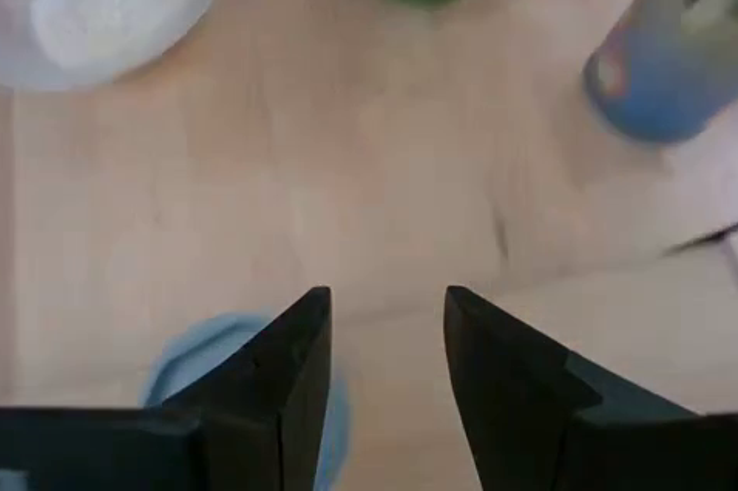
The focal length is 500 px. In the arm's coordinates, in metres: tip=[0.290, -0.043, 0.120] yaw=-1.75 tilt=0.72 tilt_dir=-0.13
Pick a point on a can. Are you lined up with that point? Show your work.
Can: at (724, 17)
Spot straight below the gripper: (376, 361)
Gap right in the image ≈ 0.123 m
Gap up in the image ≈ 0.106 m
Image right, in the arm's axes = (cos(yaw), sin(yaw)) = (cos(-1.75), sin(-1.75)) = (-0.178, -0.984)
Image up, in the arm's axes = (-sin(yaw), cos(yaw)) = (0.984, -0.178)
Move = gap right × image right + gap up × image up = 0.123 × (-0.178, -0.984) + 0.106 × (0.984, -0.178) = (0.082, -0.140) m
New position = tip + move = (0.290, -0.043) + (0.082, -0.140) = (0.372, -0.183) m
Length of the move = √(0.082² + (-0.140)²) = 0.162 m
Lined up (within 0.02 m)? 0.162 ≥ 0.02, so no
